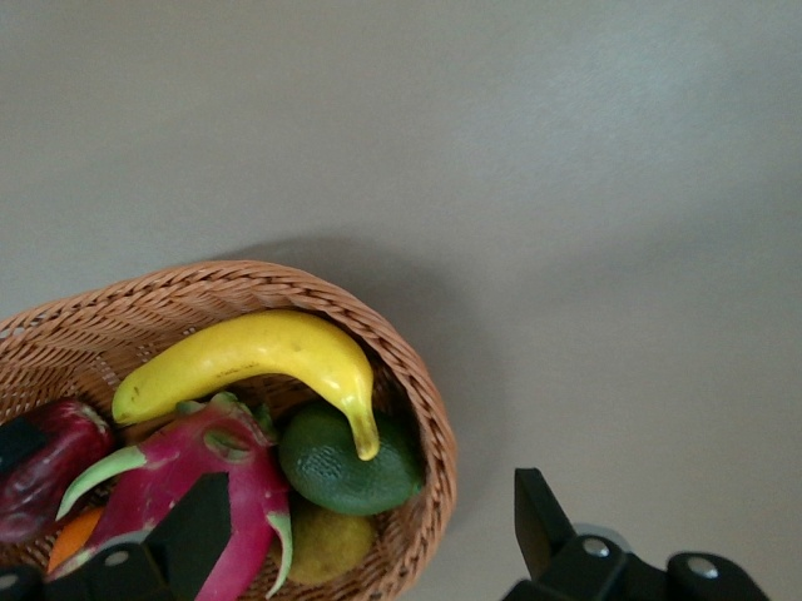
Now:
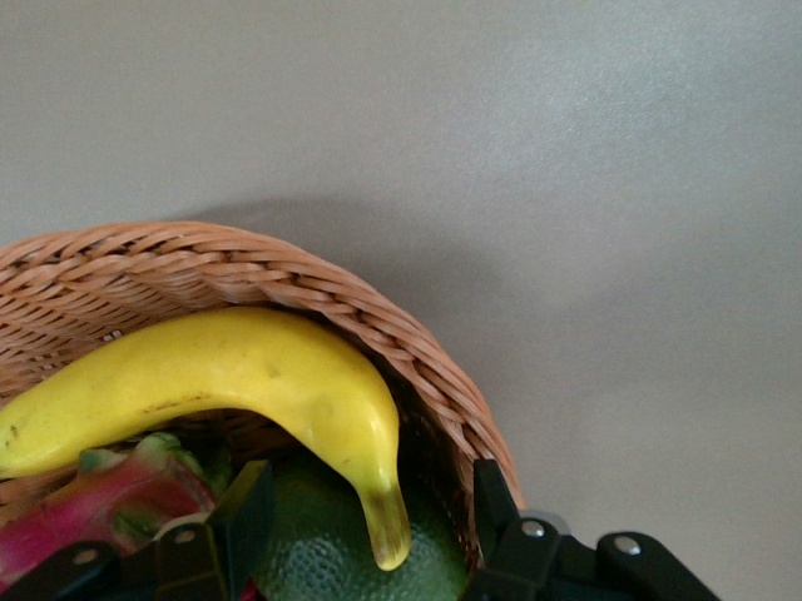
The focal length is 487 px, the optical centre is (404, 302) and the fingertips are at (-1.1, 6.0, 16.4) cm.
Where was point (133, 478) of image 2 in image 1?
[212, 417]
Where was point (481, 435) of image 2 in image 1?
[420, 382]
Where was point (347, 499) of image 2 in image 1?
[342, 423]
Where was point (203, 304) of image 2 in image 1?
[250, 309]
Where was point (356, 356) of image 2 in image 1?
[345, 336]
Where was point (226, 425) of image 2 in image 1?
[265, 389]
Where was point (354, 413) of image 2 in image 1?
[344, 371]
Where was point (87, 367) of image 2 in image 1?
[180, 350]
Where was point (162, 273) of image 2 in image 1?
[229, 291]
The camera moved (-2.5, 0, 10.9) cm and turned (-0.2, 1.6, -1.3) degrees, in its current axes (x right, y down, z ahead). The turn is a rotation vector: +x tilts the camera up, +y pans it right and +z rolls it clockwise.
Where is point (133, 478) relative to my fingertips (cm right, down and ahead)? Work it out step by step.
Match in image 1: (212, 417)
Lens distortion: small
Without the rotation = (212, 417) rotated by (0.2, -1.6, 1.3) degrees = (194, 412)
Shift in y = 412 - 478 = -66 px
Pixels from centre = 412 - 302 = 110 px
Depth = (focal length * move down - pixels from centre * move ahead) / shift = (487 * 0 - 110 * 10.9) / (-66) = (0 - 1199) / (-66) = -1199 / (-66) = 18.2 cm
Right of the camera = (x - centre x) * depth / focal length = (133 - 404) * 18.2 / 487 = -10.1 cm
Down from the camera = (y - centre y) * depth / focal length = (478 - 302) * 18.2 / 487 = 6.6 cm
From the fingertips = (right, down, depth) - fingertips = (-10.1, 6.6, 18.2) - (-1.1, 6.0, 16.4) = (-9.0, 0.6, 1.8) cm
Would the fingertips close on that exact spot? no
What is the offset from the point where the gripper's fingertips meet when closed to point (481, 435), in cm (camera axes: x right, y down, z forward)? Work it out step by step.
Match in image 1: (420, 382)
Lens distortion: small
Without the rotation = (420, 382) rotated by (0.2, -1.6, 1.3) degrees = (405, 380)
Shift in x = 405 - 481 = -76 px
Pixels from centre = 405 - 404 = 1 px
Depth = (focal length * move right - pixels from centre * move ahead) / shift = (487 * (-2.5) - 1 * 10.9) / (-76) = (-1217.5 - 10.9) / (-76) = -1228.4 / (-76) = 16.2 cm
Right of the camera = (x - centre x) * depth / focal length = (481 - 404) * 16.2 / 487 = 2.6 cm
Down from the camera = (y - centre y) * depth / focal length = (435 - 302) * 16.2 / 487 = 4.4 cm
From the fingertips = (right, down, depth) - fingertips = (2.6, 4.4, 16.2) - (-1.1, 6.0, 16.4) = (3.7, -1.6, -0.2) cm
Would the fingertips close on that exact spot? maybe
